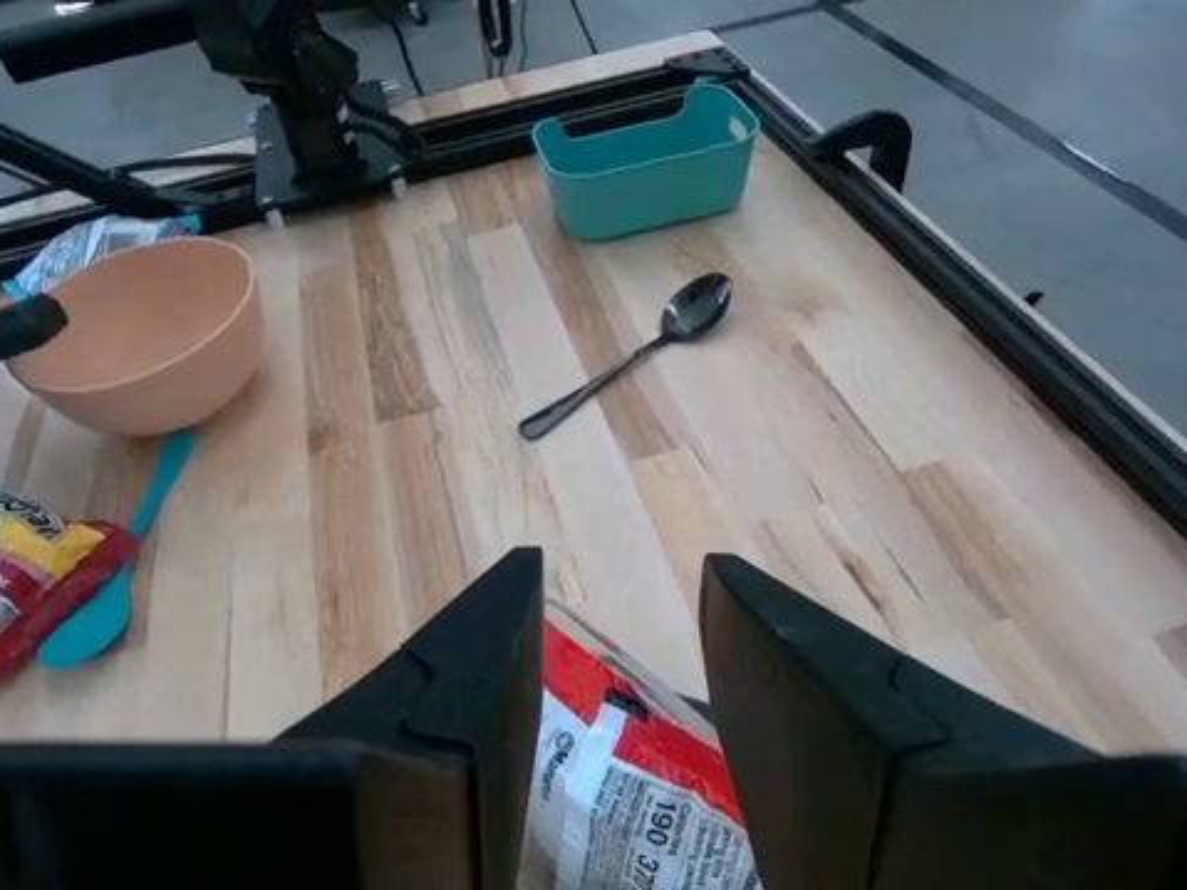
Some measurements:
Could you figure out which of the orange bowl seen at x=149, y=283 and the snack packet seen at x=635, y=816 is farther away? orange bowl
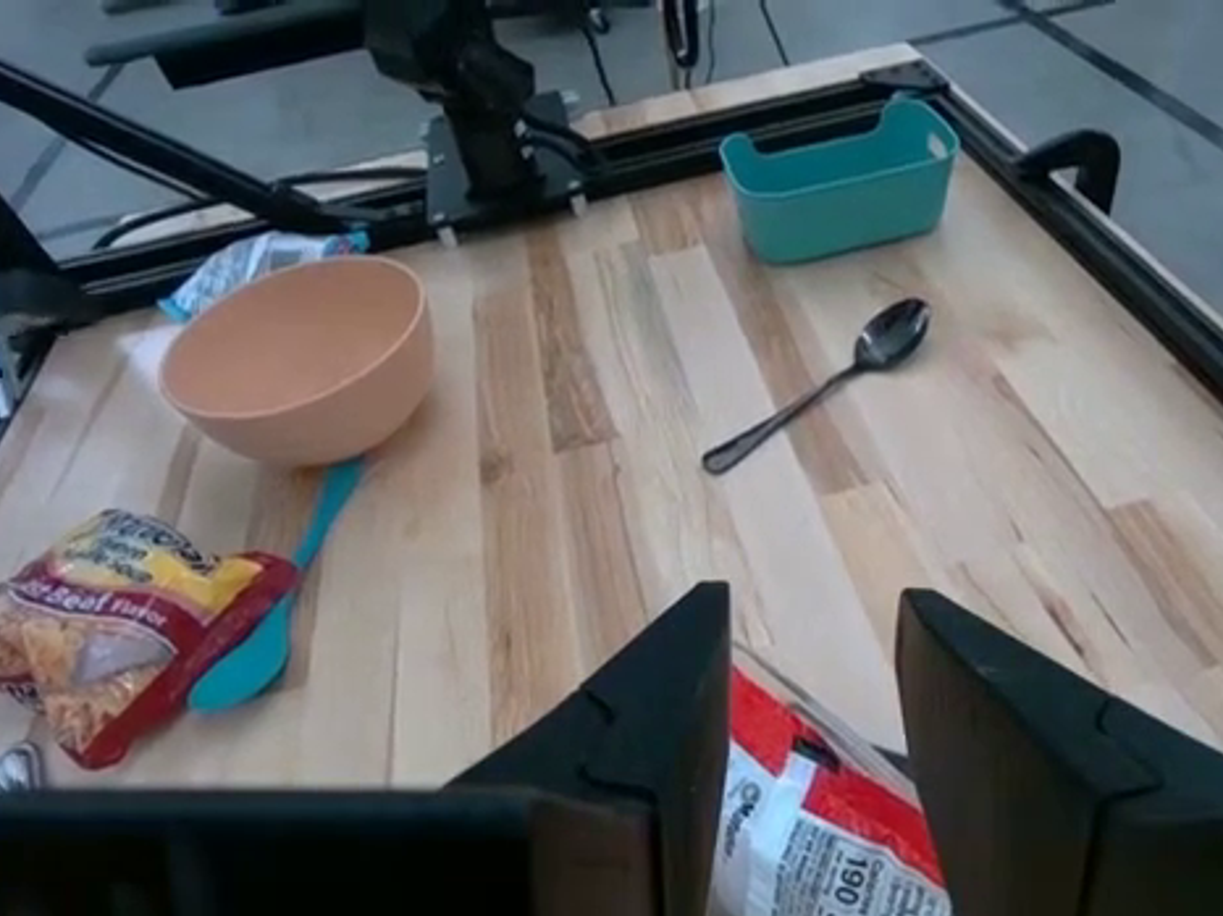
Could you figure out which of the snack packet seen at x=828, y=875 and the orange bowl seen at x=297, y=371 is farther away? orange bowl
